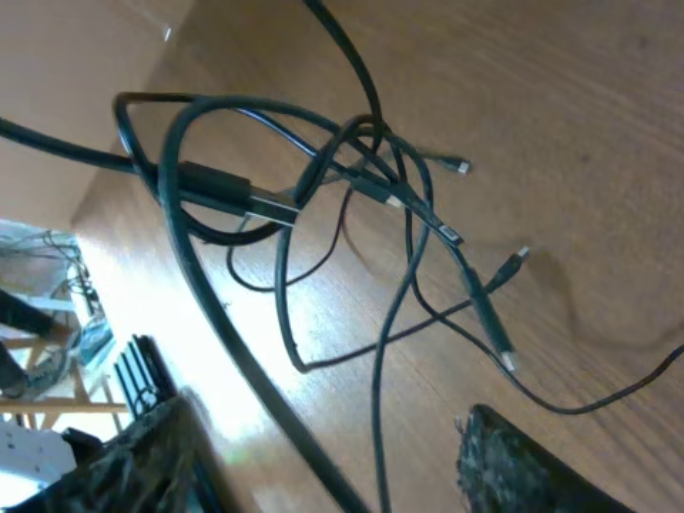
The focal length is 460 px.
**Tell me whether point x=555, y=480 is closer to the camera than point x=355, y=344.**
yes

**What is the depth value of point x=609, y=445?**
11.5 inches or so.

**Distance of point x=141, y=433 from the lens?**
Roughly 3.1 inches from the viewpoint.

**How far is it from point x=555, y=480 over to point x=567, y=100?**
Estimated: 13.9 inches.

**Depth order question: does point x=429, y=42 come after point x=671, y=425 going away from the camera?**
yes

